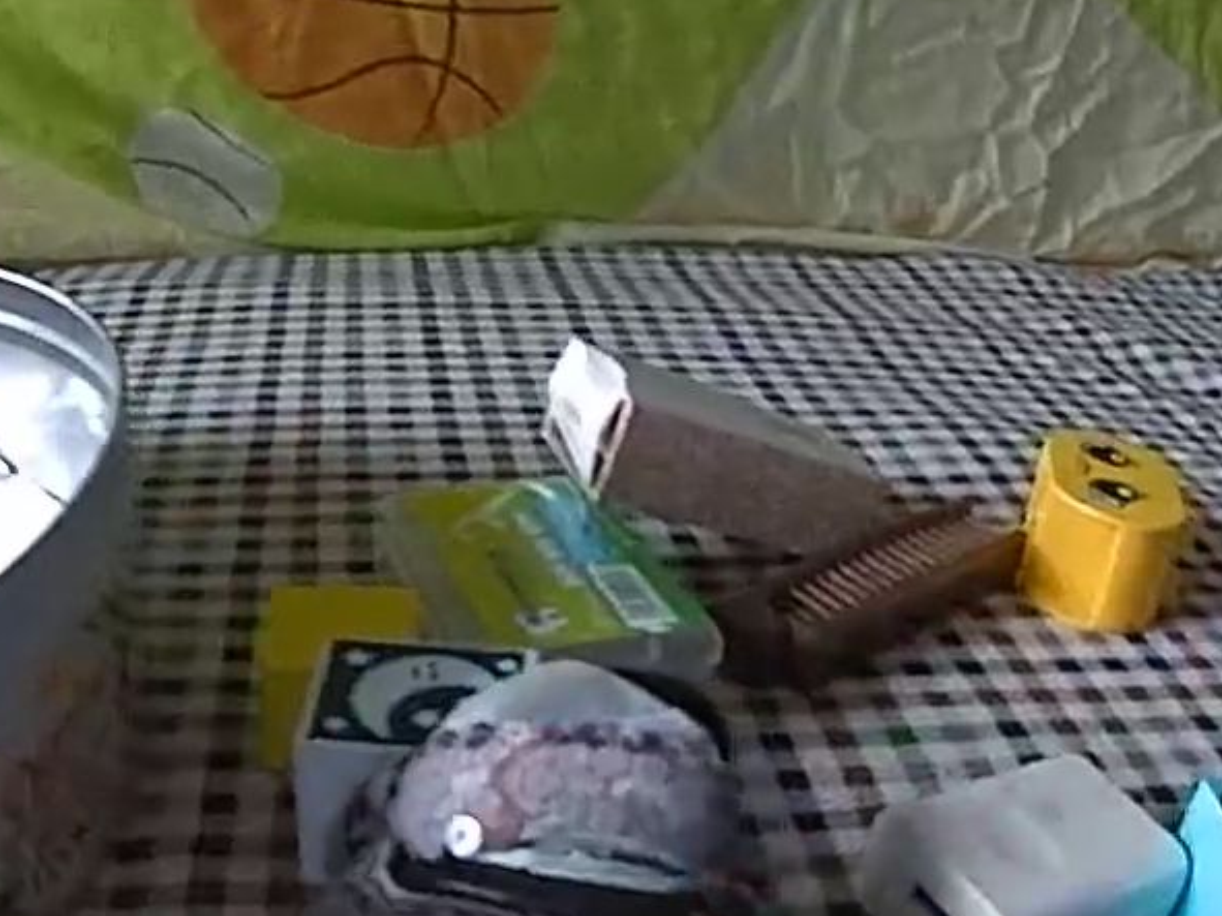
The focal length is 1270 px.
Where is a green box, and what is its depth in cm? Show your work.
Position in the image: (557, 567)
Edge pixels: (376, 540), (689, 587)
Apparent size = sqrt((689 - 376)^2 + (587 - 540)^2) = 317 px
Real size: about 6.6 cm
Distance = focal length * real size / apparent size = 1270 * 6.6 / 317 = 26.4 cm
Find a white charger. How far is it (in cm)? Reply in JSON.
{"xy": [1022, 877], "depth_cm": 18.5}
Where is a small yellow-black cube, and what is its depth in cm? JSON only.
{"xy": [300, 627], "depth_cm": 23.6}
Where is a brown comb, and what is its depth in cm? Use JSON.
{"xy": [867, 588], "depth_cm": 28.0}
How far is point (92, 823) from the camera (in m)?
0.20
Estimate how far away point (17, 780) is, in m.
0.18
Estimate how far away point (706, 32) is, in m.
0.48
